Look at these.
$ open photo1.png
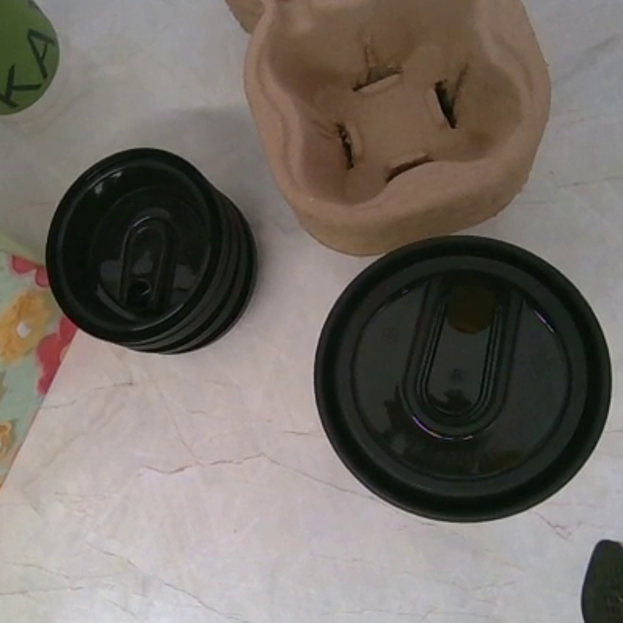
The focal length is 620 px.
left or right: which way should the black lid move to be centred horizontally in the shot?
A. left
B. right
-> A.
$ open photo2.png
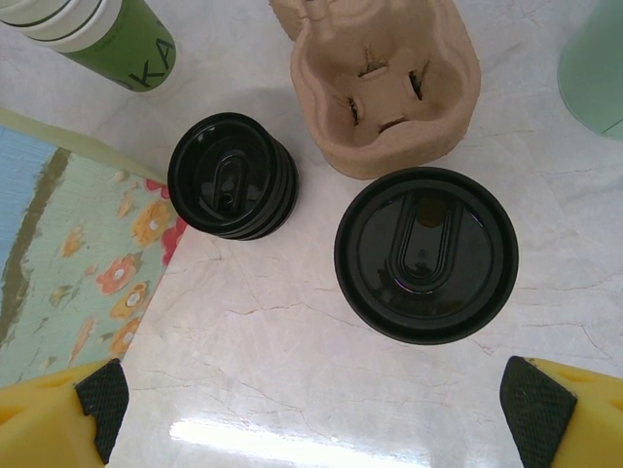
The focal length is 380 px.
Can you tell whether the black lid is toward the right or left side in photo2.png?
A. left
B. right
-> B.
